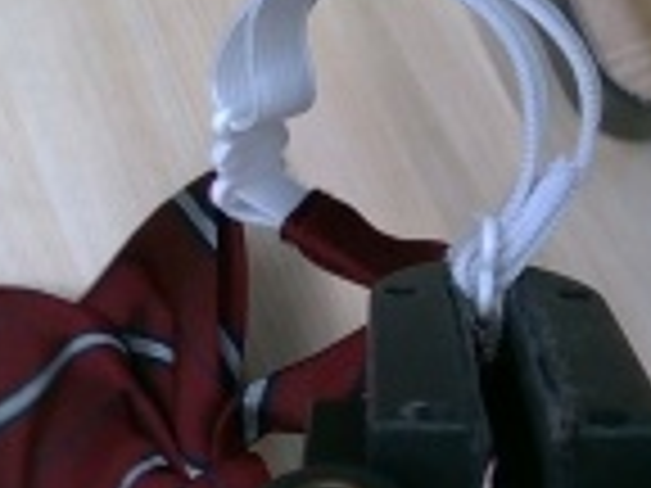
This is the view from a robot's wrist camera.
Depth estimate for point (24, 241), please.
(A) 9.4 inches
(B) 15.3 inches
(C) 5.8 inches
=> A
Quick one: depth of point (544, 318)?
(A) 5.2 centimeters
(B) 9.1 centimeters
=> B
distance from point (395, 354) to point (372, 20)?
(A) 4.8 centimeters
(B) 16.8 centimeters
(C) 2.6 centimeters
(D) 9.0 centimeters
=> B
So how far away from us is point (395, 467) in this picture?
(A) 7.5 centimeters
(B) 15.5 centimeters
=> A
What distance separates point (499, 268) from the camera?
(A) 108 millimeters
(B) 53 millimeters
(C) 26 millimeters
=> A
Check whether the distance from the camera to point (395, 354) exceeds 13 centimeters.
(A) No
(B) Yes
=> A
